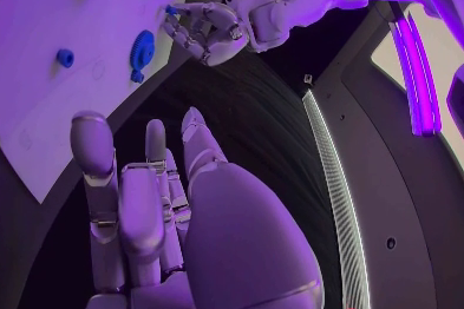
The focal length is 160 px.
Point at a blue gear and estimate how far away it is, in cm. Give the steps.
Pixel: (143, 50)
Endpoints: (136, 71), (149, 31)
Apparent size = √((149 − 136)² + (71 − 31)²) = 42 px
Actual size ≈ 6.2 cm
Distance = focal length × actual size / apparent size = 160 × 6.2 / 42 = 23.6 cm
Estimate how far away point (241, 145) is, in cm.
107.8
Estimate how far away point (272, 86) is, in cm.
196.7
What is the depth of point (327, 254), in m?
1.127
